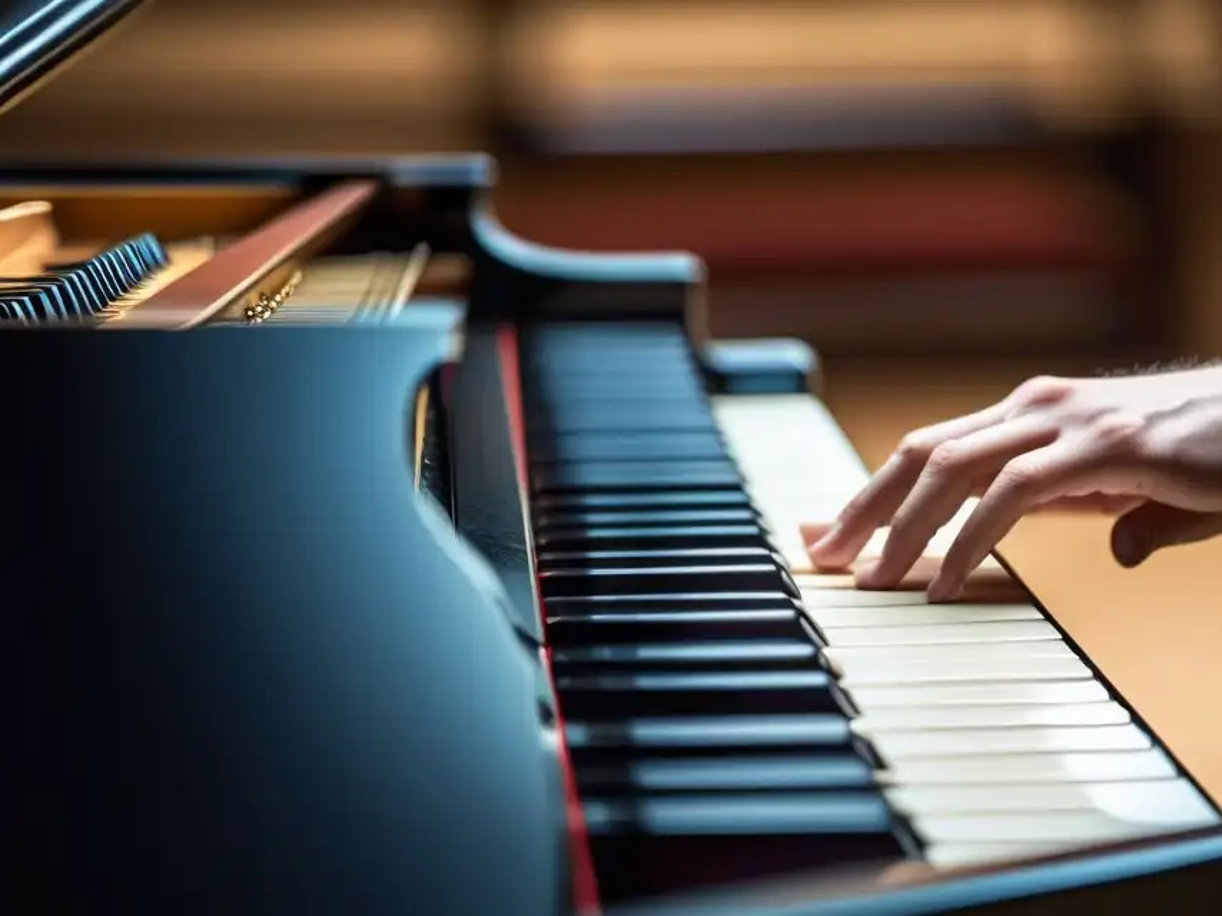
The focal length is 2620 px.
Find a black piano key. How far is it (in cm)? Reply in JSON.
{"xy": [734, 839], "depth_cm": 66.9}
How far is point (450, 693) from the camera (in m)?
0.622
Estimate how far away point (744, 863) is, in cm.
66.4
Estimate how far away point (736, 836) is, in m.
0.669
